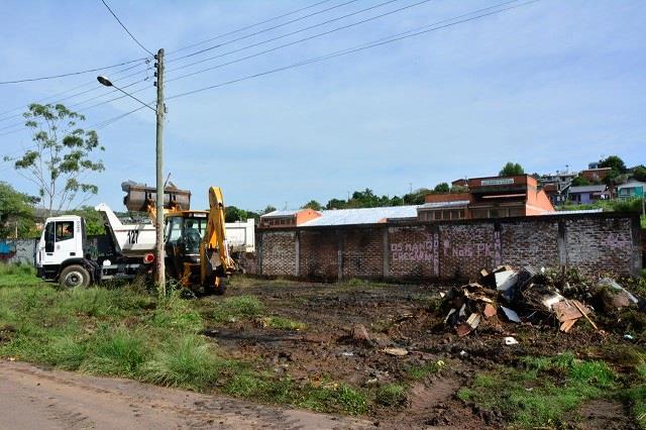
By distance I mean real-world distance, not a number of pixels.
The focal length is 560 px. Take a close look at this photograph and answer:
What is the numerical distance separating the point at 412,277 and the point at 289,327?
12417mm

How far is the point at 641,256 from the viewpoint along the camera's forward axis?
64.3 feet

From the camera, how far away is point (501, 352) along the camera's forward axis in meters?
9.32

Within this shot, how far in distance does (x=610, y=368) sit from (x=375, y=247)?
677 inches

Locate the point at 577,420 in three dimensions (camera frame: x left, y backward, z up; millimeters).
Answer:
(-2775, -6051, -2237)

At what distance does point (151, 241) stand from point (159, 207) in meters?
5.39

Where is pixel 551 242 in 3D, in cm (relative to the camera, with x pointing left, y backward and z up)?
(-862, -2095, -105)

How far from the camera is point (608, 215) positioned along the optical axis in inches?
785

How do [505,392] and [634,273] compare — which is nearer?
[505,392]

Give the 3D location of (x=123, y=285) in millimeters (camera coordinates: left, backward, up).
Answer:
(6894, -19219, -2426)

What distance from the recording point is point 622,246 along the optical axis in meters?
19.7

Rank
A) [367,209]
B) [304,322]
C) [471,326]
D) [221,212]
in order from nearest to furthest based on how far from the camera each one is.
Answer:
1. [471,326]
2. [304,322]
3. [221,212]
4. [367,209]

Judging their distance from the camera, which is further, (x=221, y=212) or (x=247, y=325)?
(x=221, y=212)

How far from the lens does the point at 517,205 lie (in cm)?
3941

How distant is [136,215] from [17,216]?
30.3m

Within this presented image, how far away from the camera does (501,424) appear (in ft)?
19.7

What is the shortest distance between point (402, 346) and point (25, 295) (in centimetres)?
1319

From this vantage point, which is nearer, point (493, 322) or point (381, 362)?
point (381, 362)

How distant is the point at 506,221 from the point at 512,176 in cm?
2006

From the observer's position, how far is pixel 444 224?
23250 mm

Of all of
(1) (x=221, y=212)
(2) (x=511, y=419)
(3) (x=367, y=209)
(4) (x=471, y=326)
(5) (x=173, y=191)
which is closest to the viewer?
(2) (x=511, y=419)

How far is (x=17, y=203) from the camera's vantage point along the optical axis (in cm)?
4503

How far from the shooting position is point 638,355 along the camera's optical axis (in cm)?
859
